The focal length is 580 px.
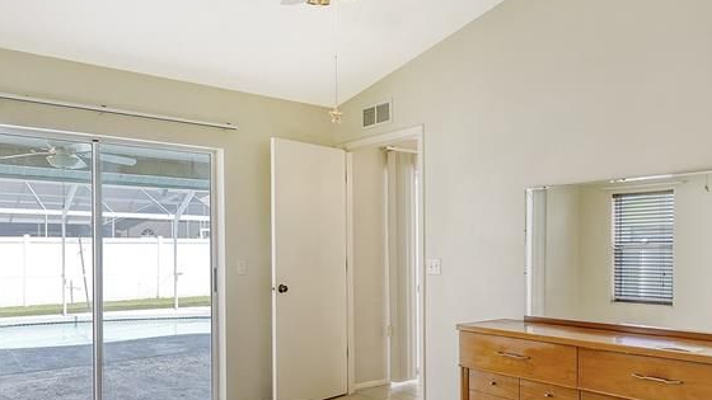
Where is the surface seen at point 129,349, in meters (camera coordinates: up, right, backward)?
(-1.05, -1.59, -3.82)

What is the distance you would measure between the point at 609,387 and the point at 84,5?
3300 millimetres

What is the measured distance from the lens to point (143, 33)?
3507 millimetres

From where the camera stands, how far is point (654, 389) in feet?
8.73

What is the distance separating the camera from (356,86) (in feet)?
15.6

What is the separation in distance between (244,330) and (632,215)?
266 centimetres

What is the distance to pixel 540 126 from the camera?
371 centimetres

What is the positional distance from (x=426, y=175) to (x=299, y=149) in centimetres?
99

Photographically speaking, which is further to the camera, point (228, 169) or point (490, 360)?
point (228, 169)

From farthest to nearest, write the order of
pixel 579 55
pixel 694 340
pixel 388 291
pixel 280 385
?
pixel 388 291 > pixel 280 385 > pixel 579 55 > pixel 694 340

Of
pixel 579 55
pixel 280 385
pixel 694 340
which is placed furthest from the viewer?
pixel 280 385

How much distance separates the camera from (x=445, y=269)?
414 cm

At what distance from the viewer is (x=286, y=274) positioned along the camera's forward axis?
14.4ft

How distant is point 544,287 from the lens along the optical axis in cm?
357

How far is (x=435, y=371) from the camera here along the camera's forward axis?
4126 millimetres

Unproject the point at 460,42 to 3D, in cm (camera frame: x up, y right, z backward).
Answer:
(104, 67, -415)

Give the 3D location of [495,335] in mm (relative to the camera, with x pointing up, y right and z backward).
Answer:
(-752, 741, -3252)

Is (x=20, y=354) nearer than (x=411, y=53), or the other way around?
(x=20, y=354)

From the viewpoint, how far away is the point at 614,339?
9.64 ft

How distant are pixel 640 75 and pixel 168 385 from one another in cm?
353

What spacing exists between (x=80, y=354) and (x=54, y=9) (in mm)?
2135

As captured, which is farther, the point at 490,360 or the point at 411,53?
the point at 411,53

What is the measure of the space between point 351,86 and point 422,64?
639 millimetres
